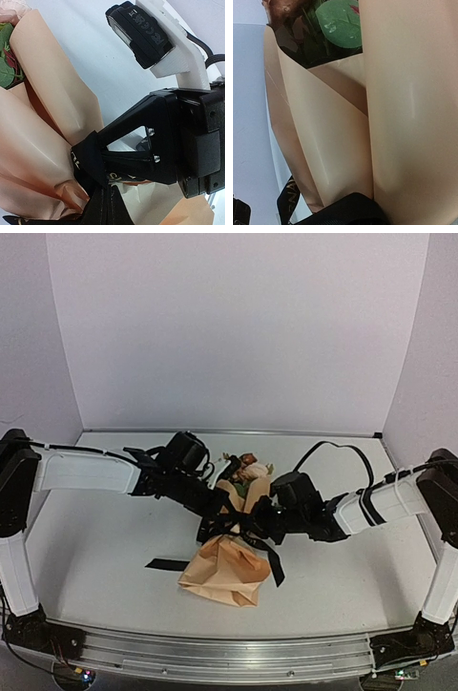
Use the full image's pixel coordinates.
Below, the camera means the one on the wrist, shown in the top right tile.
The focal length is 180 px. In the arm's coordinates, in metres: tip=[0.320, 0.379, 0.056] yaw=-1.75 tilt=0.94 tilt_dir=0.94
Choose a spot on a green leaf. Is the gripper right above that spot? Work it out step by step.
Green leaf: at (339, 20)
Spot straight below the gripper: (367, 209)
Offset right in the image ≈ -0.027 m
Offset up in the image ≈ 0.111 m
Image right, in the arm's axes = (cos(yaw), sin(yaw)) = (cos(-1.75), sin(-1.75)) = (-0.178, -0.984)
Image up, in the arm's axes = (-sin(yaw), cos(yaw)) = (0.984, -0.178)
Move = offset right × image right + offset up × image up = -0.027 × (-0.178, -0.984) + 0.111 × (0.984, -0.178) = (0.114, 0.007) m
Target = tip + move = (0.320, 0.379) + (0.114, 0.007) = (0.434, 0.386) m
Length of the move = √(0.114² + 0.007²) = 0.114 m
Lined up (within 0.02 m)? 0.114 ≥ 0.02, so no
